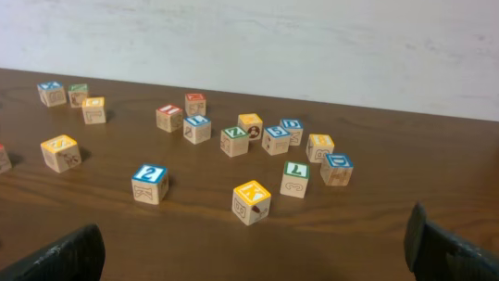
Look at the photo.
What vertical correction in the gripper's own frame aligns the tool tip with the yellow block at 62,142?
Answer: 0.081m down.
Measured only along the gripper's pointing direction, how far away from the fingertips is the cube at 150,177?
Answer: 0.206m.
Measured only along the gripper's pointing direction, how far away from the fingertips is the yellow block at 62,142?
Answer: 0.255m.
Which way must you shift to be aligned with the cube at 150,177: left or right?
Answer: Left.
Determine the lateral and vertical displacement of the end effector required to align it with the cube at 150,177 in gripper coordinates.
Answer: 0.111m left, 0.100m down.
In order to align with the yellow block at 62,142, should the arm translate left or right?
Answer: Left.
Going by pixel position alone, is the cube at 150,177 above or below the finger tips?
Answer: Above.
